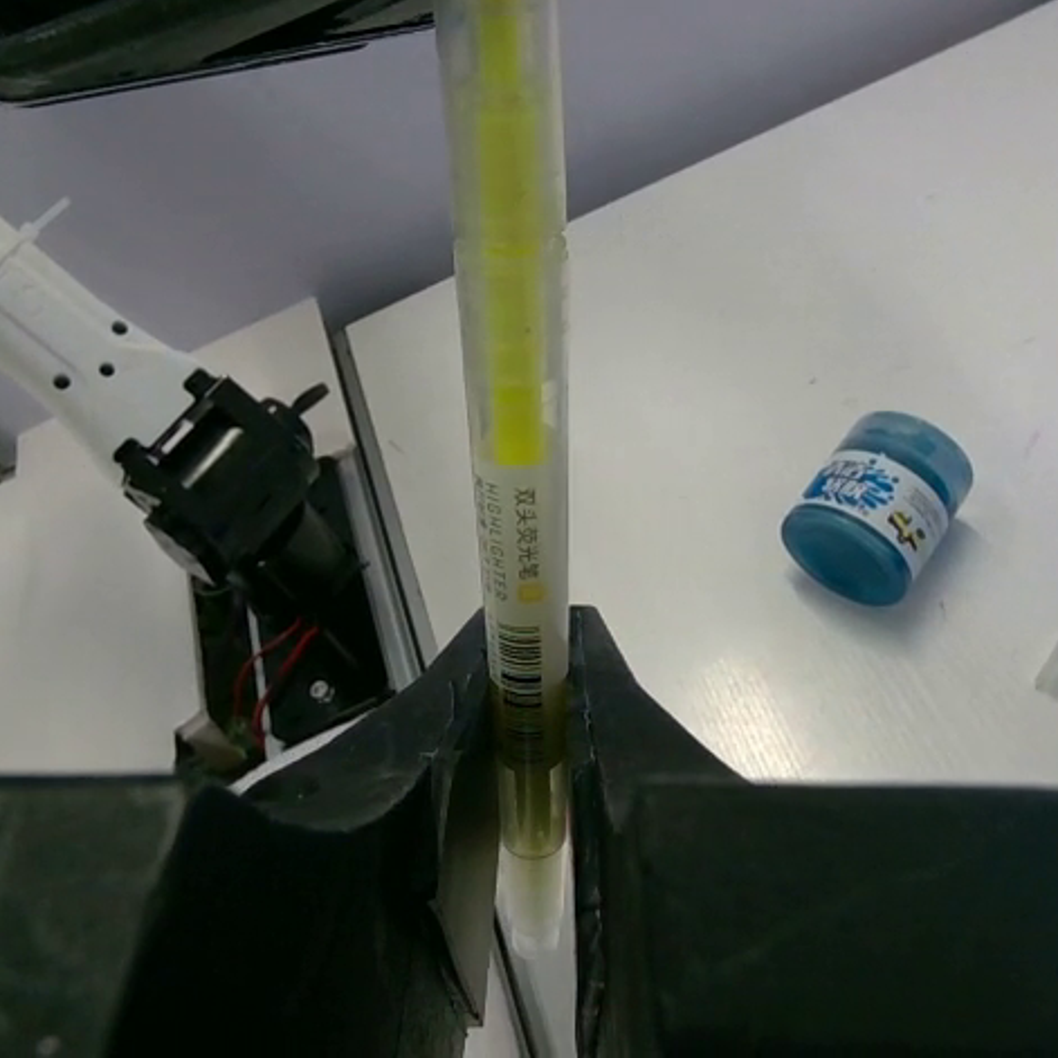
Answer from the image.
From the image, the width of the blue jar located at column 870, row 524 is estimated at 0.061 metres.
